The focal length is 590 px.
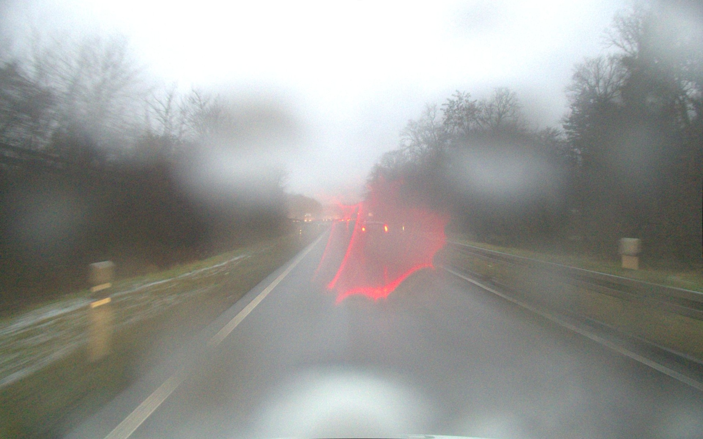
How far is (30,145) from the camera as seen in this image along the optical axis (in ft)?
51.4

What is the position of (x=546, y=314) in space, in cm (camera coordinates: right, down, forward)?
(323, 160, 1011)

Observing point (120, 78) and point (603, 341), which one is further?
point (120, 78)

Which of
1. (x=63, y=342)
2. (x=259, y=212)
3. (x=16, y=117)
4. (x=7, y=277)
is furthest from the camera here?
(x=259, y=212)

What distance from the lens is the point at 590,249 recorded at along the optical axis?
871 cm

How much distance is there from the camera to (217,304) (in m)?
10.4

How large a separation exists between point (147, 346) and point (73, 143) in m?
16.3

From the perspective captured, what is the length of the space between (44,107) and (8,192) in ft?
9.46

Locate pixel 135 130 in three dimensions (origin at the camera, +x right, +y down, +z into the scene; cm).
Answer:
(-939, -345, 2502)

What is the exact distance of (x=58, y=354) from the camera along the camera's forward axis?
6709 millimetres

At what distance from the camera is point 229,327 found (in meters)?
8.42

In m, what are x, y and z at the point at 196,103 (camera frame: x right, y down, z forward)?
(-10.15, -6.77, 37.28)

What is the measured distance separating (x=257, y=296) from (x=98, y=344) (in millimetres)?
5454

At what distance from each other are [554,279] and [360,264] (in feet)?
54.9

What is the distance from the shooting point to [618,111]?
30.3 meters

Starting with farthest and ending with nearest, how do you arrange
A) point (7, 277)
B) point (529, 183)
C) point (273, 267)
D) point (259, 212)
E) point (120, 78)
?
1. point (259, 212)
2. point (529, 183)
3. point (120, 78)
4. point (273, 267)
5. point (7, 277)

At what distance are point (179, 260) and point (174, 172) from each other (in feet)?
14.3

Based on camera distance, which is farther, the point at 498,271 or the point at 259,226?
the point at 259,226

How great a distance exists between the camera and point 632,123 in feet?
98.8

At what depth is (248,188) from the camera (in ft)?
165

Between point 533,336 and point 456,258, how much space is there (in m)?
14.2

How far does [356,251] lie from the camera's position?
29132 millimetres

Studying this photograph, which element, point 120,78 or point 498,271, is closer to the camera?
point 498,271
